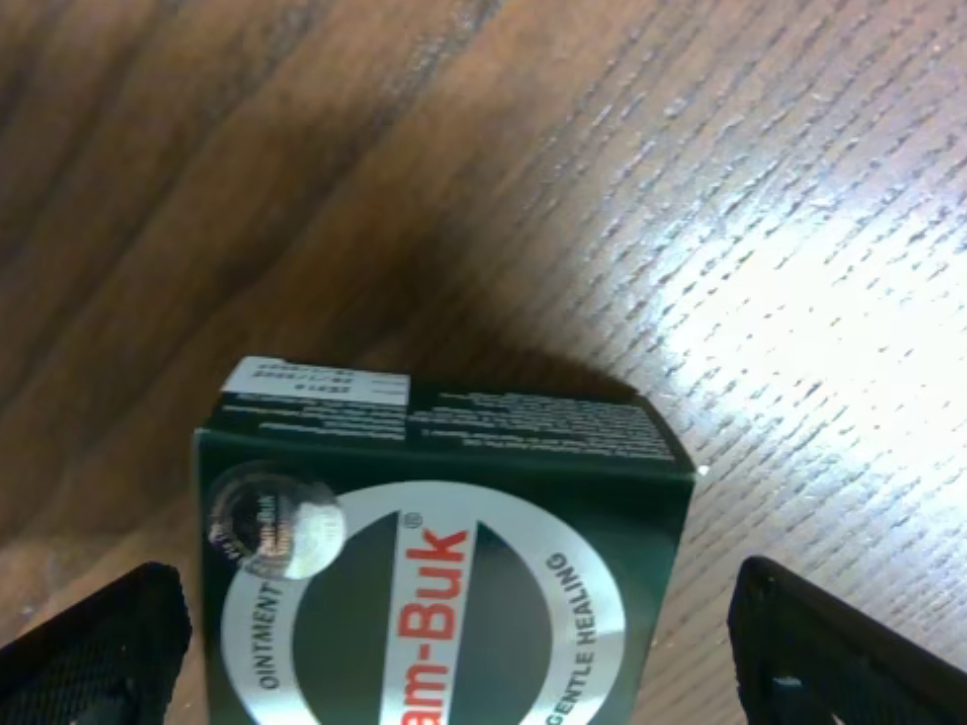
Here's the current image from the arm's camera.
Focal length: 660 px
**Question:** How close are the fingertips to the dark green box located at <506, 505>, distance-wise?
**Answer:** Looks like 22 millimetres.

